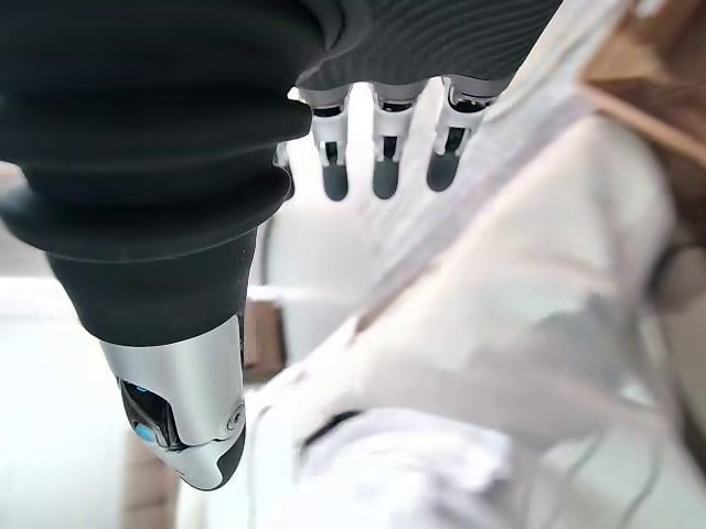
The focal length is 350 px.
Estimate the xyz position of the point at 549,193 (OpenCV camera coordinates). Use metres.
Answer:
(0.244, -0.104, 0.409)

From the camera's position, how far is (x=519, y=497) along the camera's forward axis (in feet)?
1.014

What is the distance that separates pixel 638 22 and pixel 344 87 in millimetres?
506

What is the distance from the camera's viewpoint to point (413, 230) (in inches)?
42.92

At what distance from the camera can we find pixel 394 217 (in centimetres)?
118.6

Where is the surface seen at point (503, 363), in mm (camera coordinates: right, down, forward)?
(161, 80, 346)

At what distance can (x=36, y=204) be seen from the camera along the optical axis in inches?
1.76

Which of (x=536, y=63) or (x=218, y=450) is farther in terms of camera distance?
(x=536, y=63)

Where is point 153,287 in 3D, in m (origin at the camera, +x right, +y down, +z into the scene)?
(-0.029, 0.001, 0.053)

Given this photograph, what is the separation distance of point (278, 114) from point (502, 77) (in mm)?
85

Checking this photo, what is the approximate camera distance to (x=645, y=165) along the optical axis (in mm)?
395

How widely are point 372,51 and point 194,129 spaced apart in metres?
0.061

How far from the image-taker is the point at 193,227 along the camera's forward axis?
0.050 m

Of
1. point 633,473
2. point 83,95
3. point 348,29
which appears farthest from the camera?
point 633,473

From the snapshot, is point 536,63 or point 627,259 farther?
point 536,63

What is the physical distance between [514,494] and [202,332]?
0.356 metres

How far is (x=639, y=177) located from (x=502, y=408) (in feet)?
0.991

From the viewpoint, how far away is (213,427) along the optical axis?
77 mm

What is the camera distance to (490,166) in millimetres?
836

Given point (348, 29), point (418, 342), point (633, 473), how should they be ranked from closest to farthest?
1. point (348, 29)
2. point (633, 473)
3. point (418, 342)

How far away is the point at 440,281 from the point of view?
0.441 meters

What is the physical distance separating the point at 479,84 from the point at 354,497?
34.7cm

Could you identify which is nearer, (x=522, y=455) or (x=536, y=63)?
(x=522, y=455)
